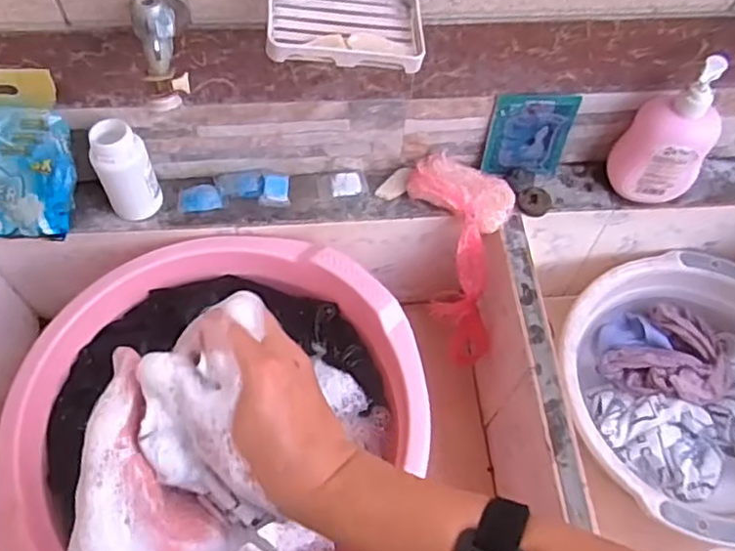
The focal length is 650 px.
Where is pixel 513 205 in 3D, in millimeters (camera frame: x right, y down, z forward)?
(164, -79, 733)

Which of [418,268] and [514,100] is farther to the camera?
[418,268]

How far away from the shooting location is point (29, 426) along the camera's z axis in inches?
24.25

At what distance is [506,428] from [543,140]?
33.0 cm

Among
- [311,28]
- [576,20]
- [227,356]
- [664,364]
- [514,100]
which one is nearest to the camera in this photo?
[227,356]

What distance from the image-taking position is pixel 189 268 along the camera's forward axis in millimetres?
734

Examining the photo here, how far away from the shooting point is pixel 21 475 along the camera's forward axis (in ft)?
1.92

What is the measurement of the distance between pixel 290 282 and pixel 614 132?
0.41 m

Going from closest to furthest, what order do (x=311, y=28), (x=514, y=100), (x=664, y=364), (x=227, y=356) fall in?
(x=227, y=356) → (x=311, y=28) → (x=514, y=100) → (x=664, y=364)

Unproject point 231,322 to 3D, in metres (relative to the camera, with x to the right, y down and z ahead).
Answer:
(-0.075, 0.026, 0.357)

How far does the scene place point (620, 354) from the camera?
2.650ft

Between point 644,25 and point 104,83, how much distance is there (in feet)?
1.73

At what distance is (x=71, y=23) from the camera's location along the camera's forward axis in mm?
565

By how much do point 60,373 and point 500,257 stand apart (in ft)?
1.58

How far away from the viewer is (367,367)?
2.288 ft

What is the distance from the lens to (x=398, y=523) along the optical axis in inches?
13.33

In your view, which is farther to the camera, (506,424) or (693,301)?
(693,301)

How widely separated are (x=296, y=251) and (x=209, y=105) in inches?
7.10

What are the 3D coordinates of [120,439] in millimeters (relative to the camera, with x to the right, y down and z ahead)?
(-136, 90, 355)

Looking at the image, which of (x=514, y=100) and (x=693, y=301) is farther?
(x=693, y=301)

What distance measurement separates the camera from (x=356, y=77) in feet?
2.12

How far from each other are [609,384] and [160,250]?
55.5 cm

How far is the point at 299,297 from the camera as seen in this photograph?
2.409 ft
